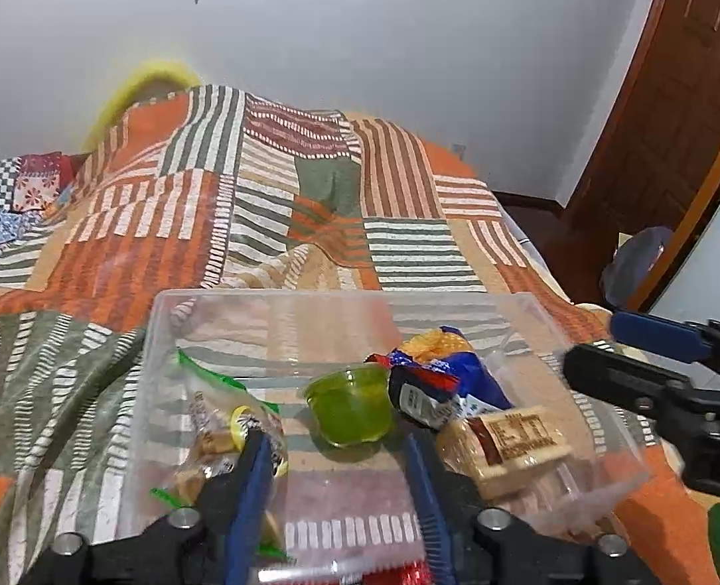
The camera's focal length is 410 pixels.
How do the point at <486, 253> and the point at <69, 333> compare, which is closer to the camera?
The point at <69, 333> is the nearer one.
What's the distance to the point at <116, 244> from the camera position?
36.1 cm, roughly.
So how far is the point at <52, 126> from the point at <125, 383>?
approx 138.6 cm
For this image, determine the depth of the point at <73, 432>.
Roughly 19.3 cm from the viewpoint.
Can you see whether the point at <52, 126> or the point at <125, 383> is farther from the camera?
The point at <52, 126> is further.
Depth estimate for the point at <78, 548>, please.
Looks like 5.3 cm.
